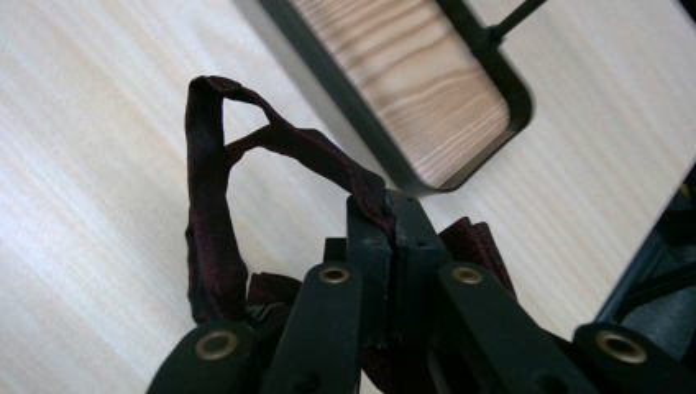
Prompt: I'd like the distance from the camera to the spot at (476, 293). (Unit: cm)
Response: 6.6 cm

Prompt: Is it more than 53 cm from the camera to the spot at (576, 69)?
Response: no

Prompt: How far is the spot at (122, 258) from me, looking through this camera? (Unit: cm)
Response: 17.0 cm

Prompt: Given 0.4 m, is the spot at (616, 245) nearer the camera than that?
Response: yes

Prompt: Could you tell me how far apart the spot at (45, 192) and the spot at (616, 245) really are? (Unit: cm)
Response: 35.6 cm

